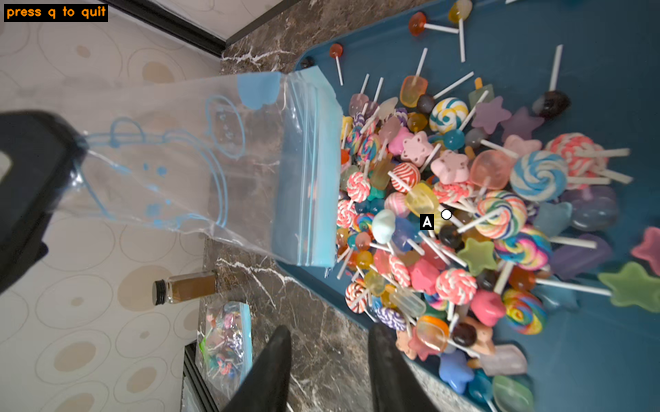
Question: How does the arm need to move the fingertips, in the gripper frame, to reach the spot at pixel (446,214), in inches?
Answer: 3.1 inches to the right, 0.5 inches up, 3.0 inches forward

